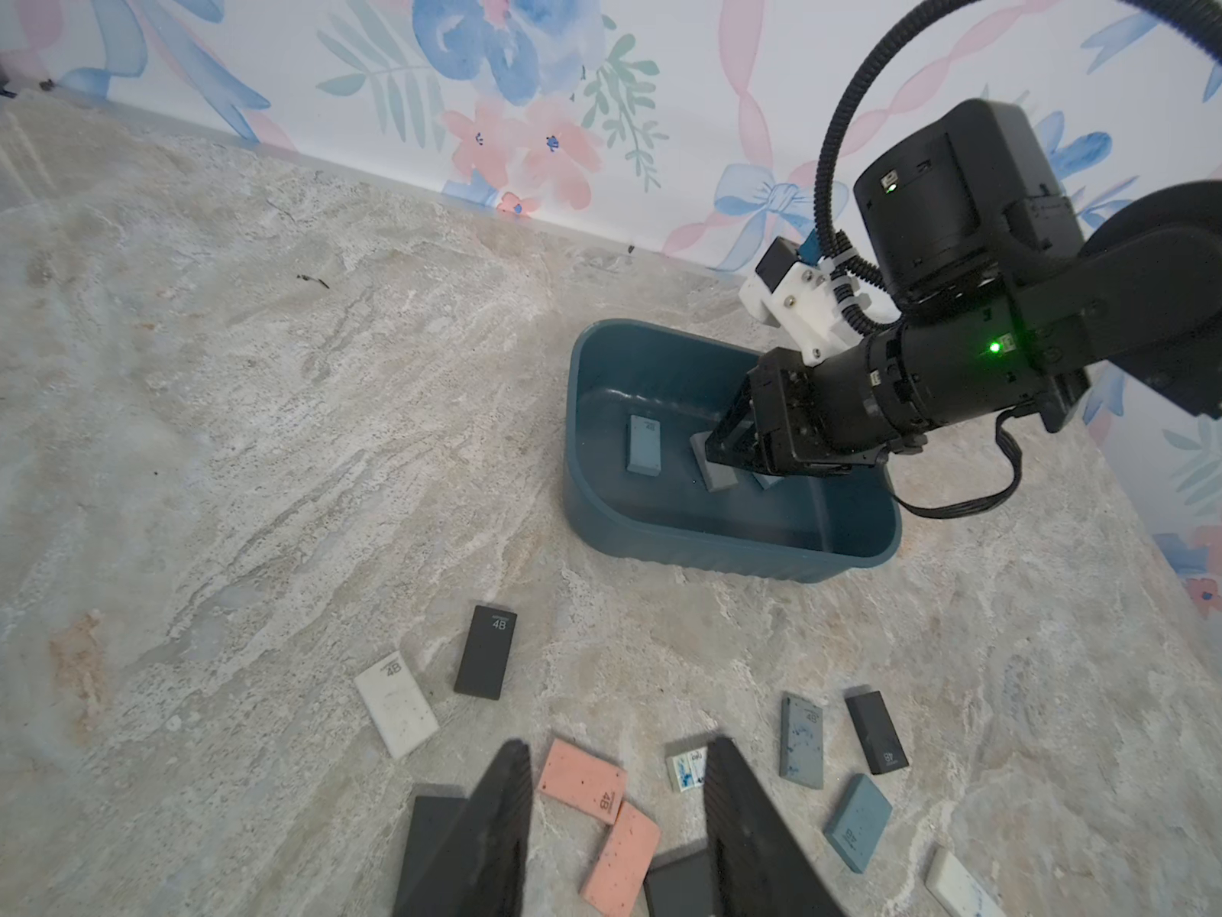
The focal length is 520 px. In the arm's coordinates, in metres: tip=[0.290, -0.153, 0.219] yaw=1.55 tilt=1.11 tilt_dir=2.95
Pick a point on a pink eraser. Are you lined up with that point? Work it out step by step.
Pink eraser: pixel (583, 782)
Spot straight below the gripper: (489, 818)
Offset right in the image ≈ 0.045 m
Offset up in the image ≈ 0.015 m
Image right, in the arm's axes = (cos(yaw), sin(yaw)) = (cos(1.55), sin(1.55)) = (0.021, 1.000)
Image up, in the arm's axes = (-sin(yaw), cos(yaw)) = (-1.000, 0.021)
Move = offset right · image right + offset up · image up = 0.045 · (0.021, 1.000) + 0.015 · (-1.000, 0.021) = (-0.014, 0.045) m
Target = tip + move = (0.290, -0.153) + (-0.014, 0.045) = (0.276, -0.108) m
Length of the move = √((-0.014)² + 0.045²) = 0.047 m
Lined up (within 0.02 m)? 0.047 ≥ 0.02, so no
